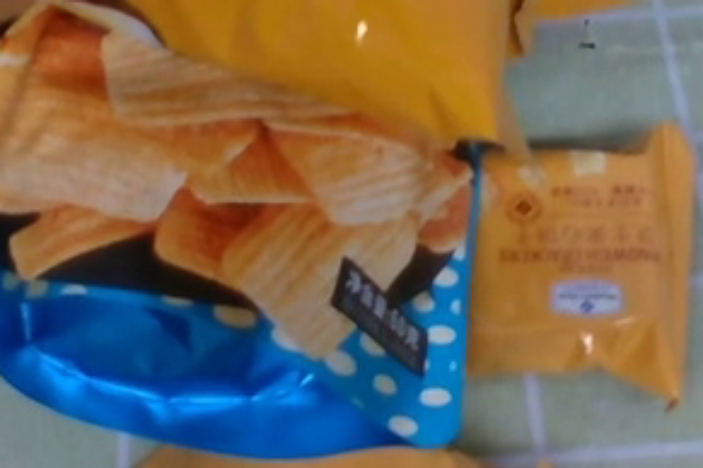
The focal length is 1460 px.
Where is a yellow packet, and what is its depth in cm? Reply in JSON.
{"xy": [583, 266], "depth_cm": 32.2}
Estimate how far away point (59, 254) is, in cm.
28.2
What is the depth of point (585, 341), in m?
0.32
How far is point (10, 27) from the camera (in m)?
0.33
